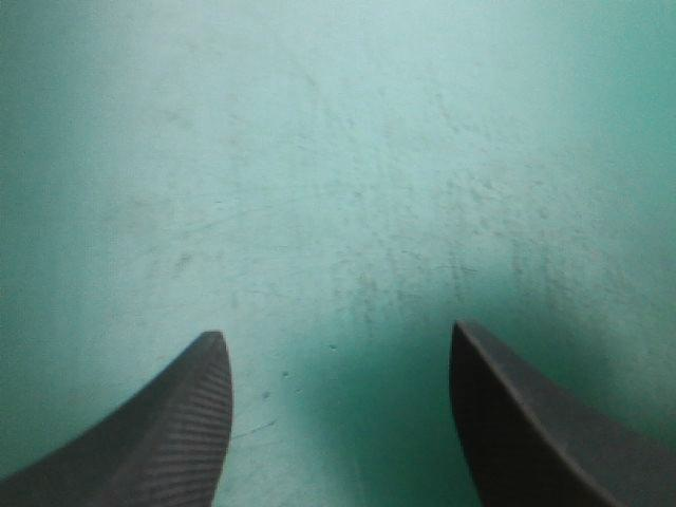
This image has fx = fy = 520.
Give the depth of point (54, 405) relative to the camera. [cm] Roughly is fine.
Point (54, 405) sits 23 cm from the camera.
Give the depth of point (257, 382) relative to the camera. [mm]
In this image, the depth of point (257, 382) is roughly 269 mm.
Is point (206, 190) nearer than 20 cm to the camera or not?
no
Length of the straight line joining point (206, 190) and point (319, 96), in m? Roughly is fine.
The distance from point (206, 190) to point (319, 96) is 0.11 m.
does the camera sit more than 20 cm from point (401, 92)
yes
